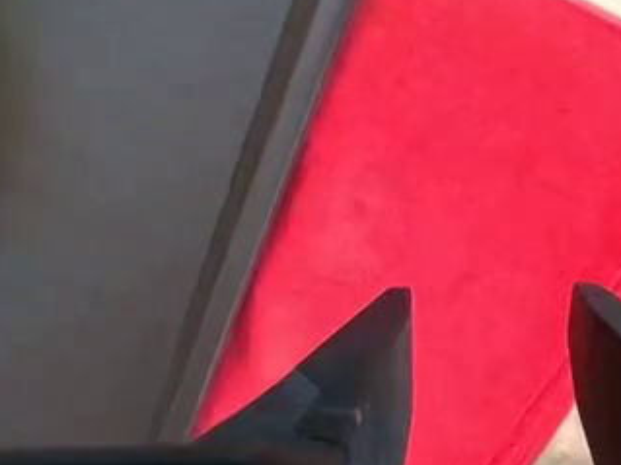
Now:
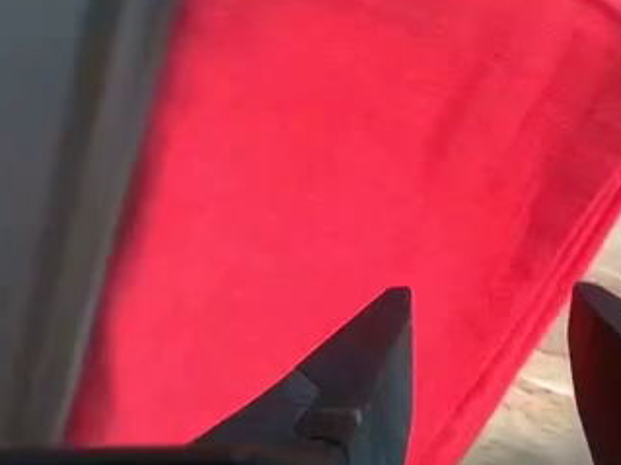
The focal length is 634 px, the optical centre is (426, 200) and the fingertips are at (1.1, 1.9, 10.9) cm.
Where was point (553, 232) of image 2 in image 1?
[617, 253]
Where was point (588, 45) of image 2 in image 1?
out of view
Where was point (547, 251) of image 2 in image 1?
[612, 271]
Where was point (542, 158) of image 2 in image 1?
[610, 183]
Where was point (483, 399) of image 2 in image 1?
[547, 412]
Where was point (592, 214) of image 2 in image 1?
out of view
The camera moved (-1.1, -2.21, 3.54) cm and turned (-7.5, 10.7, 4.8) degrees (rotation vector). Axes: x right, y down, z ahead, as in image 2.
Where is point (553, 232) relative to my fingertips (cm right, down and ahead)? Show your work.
Match in image 1: (617, 253)
Lens distortion: small
Without the rotation = (617, 253) rotated by (7.5, -10.7, -4.8) degrees = (493, 159)
Disparity in y = 159 - 232 = -73 px
Pixels from centre = 159 - 200 = -41 px
Depth = (focal length × move down - pixels from centre × move ahead) / disparity = (634 × (-2.21) - (-41) × 3.54) / (-73) = (-1401.14 - (-145.14)) / (-73) = -1256 / (-73) = 17.2 cm
Right of the camera = (x - centre x) × depth / focal length = (553 - 426) × 17.2 / 634 = 3.4 cm
Down from the camera = (y - centre y) × depth / focal length = (232 - 200) × 17.2 / 634 = 0.9 cm
From the fingertips = (right, down, depth) - fingertips = (3.4, 0.9, 17.2) - (1.1, 1.9, 10.9) = (2.3, -1.0, 6.3) cm
Would closing now pinch that exact spot? no
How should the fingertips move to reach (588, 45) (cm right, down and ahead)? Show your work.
Match in image 1: out of view, so can't triangulate
Estimated depth ≈ 14.5 cm
Right of the camera = (x - centre x) × depth / focal length = (588 - 426) × 14.5 / 634 = 3.7 cm
Down from the camera = (y - centre y) × depth / focal length = (45 - 200) × 14.5 / 634 = -3.5 cm
From the fingertips = (right, down, depth) - fingertips = (3.7, -3.5, 14.5) - (1.1, 1.9, 10.9) = (2.6, -5.4, 3.6) cm
Would closing now pinch that exact spot? no
